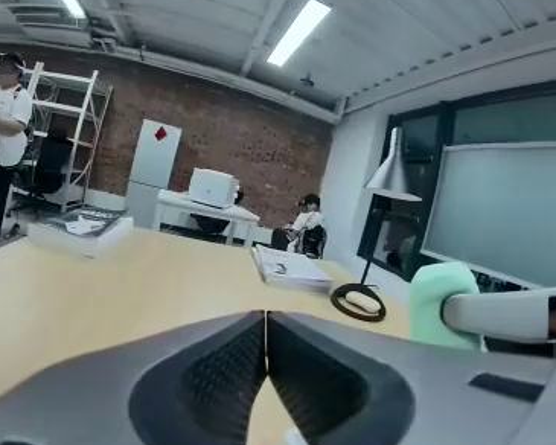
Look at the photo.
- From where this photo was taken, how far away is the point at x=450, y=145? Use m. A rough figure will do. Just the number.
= 2.4
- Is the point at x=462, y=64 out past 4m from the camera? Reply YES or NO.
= NO
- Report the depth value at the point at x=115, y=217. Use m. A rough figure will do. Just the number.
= 0.6
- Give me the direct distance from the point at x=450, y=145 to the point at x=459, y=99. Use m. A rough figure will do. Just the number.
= 0.6
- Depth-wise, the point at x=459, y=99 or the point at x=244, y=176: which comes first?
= point at x=459, y=99
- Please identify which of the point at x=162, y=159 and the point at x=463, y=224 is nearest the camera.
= point at x=463, y=224
